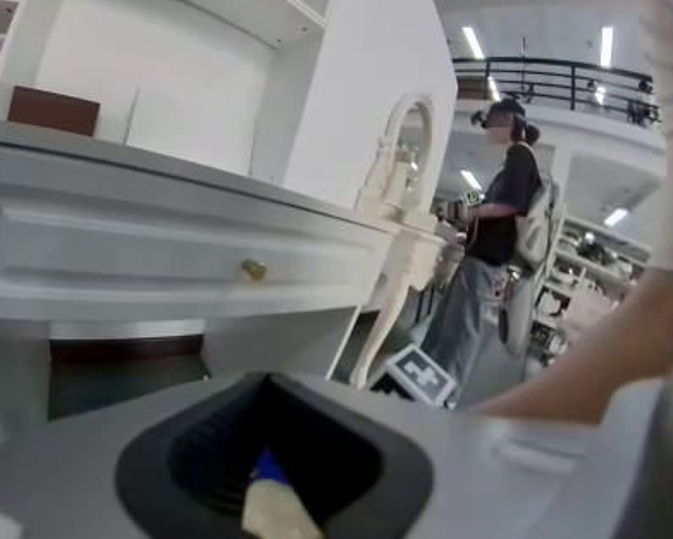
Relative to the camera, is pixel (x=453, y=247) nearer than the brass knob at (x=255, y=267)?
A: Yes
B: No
B: No
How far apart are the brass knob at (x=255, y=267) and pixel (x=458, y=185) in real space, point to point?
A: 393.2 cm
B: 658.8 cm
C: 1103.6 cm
B: 658.8 cm
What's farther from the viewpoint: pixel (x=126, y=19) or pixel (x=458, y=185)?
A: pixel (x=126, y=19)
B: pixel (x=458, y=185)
B: pixel (x=458, y=185)
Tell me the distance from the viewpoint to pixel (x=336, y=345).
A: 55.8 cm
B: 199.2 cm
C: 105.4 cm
A: 55.8 cm
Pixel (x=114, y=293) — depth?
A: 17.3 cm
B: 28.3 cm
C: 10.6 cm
A: 17.3 cm
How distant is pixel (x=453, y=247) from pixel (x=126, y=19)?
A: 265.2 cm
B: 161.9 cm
B: 161.9 cm
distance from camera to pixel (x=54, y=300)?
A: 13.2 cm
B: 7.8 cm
A: 13.2 cm
